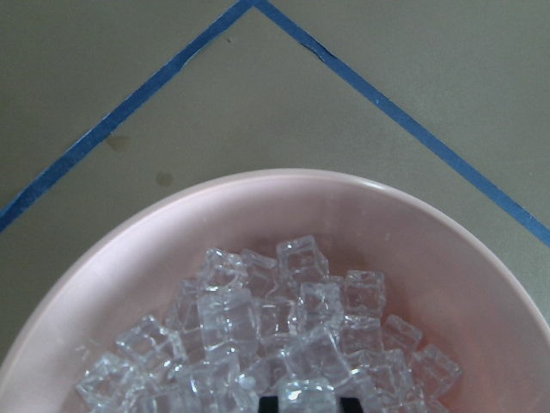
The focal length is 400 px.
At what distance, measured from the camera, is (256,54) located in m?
0.268

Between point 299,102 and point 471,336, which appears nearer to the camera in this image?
point 471,336

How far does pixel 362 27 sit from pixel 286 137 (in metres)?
0.103

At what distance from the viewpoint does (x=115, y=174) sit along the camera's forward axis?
9.34 inches

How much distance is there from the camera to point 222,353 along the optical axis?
176 mm

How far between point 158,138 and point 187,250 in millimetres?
94

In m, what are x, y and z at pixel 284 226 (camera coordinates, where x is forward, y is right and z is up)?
(0.190, 0.004, -0.010)

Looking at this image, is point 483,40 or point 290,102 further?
point 483,40

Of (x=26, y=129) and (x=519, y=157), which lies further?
(x=519, y=157)

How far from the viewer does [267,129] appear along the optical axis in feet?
0.840

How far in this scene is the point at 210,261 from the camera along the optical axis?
0.628 ft

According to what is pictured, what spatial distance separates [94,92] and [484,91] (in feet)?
0.870

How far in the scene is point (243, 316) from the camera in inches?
7.16

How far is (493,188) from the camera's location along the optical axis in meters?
0.268

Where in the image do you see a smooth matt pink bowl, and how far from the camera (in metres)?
[430, 249], 0.171 metres

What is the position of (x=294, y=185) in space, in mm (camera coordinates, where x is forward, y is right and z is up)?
(163, 7, 8)

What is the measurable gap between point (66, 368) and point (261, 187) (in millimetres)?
107

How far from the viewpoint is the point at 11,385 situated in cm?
13.8
